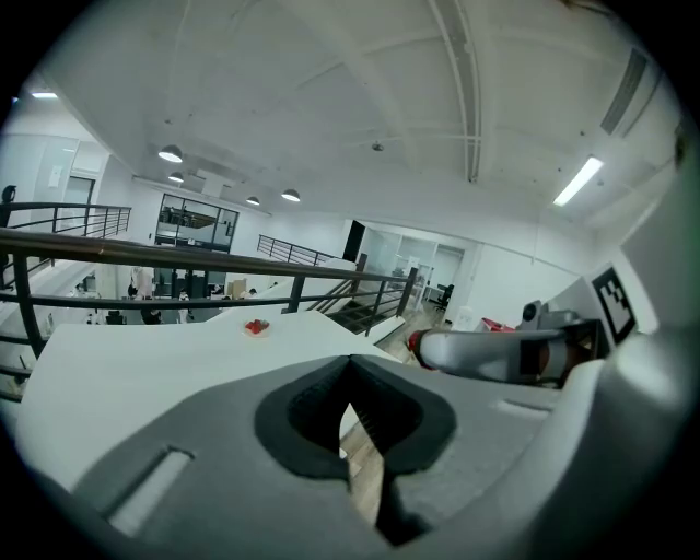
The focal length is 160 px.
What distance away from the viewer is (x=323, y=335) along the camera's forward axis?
0.76 m

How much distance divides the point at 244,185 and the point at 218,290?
4.32 m

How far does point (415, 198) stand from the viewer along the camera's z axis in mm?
3590

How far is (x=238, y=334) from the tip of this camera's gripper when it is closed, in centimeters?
64.7

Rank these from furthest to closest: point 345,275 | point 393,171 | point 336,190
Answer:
point 336,190 → point 393,171 → point 345,275

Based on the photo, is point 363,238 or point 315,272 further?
point 363,238

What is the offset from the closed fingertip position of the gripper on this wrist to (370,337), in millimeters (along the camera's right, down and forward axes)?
(282, 849, 2300)

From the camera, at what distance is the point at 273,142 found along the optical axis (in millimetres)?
3279

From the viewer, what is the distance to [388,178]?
3897 millimetres

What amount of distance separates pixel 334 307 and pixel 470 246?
4453 mm

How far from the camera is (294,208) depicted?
5.51 m

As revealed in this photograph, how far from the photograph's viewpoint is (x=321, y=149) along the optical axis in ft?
11.49

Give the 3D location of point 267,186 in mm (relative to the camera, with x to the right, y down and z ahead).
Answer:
(-3240, -3555, 5534)

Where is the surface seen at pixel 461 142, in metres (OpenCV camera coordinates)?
(1.918, -2.367, 2.079)

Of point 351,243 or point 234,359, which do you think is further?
point 351,243

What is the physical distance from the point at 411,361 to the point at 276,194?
6916 millimetres

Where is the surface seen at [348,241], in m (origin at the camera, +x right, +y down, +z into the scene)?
(-0.090, -1.235, 5.443)

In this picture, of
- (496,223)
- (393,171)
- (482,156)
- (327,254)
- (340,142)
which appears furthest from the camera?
(327,254)

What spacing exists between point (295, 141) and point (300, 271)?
414.7 centimetres

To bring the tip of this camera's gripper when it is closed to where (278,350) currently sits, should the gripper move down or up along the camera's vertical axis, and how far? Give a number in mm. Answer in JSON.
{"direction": "down", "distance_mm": 215}

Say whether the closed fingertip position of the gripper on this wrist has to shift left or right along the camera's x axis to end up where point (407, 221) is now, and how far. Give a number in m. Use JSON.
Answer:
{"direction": "right", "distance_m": 1.325}

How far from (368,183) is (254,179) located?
431.1 cm

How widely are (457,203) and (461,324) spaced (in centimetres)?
256.8

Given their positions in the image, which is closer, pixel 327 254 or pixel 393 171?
pixel 393 171

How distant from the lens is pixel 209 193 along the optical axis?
4303 mm

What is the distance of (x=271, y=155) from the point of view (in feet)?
12.60

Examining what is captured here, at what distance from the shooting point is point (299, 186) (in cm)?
537.8
